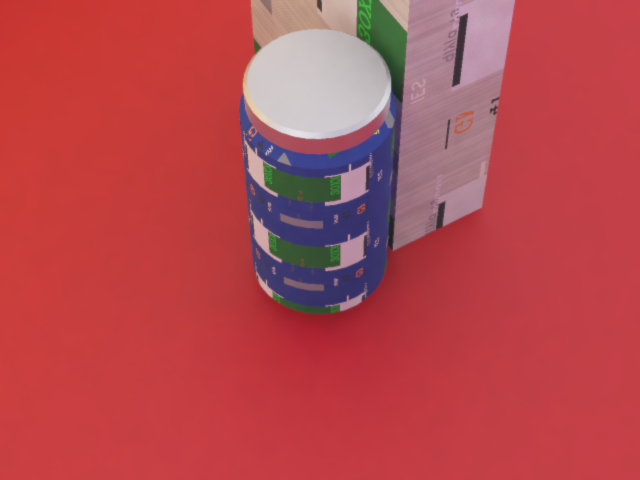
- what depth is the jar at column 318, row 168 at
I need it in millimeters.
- approximately 581 millimeters
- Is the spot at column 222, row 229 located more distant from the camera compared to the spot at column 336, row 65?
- yes
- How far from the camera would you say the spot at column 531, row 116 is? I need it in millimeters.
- approximately 773 millimeters
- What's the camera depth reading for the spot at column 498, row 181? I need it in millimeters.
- approximately 744 millimeters
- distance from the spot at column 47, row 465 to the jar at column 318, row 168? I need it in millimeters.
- approximately 211 millimeters
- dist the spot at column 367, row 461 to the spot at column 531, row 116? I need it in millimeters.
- approximately 255 millimeters
